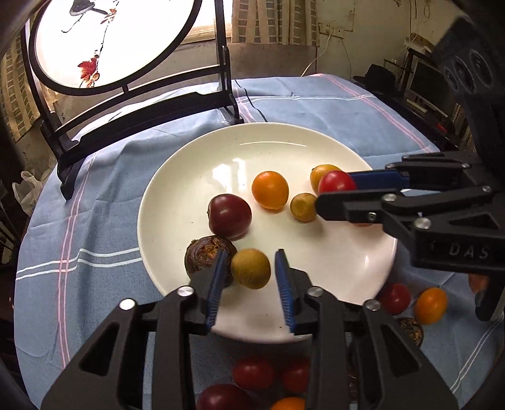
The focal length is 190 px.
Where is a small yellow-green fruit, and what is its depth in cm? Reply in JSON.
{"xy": [251, 268], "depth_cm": 10.7}
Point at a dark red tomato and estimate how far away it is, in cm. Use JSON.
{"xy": [229, 215], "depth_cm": 15.6}
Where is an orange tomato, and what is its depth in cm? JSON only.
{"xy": [270, 189], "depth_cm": 17.8}
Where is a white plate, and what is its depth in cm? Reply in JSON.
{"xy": [284, 148], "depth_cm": 25.0}
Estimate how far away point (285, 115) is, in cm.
34.0
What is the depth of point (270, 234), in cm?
18.0
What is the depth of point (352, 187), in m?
0.122
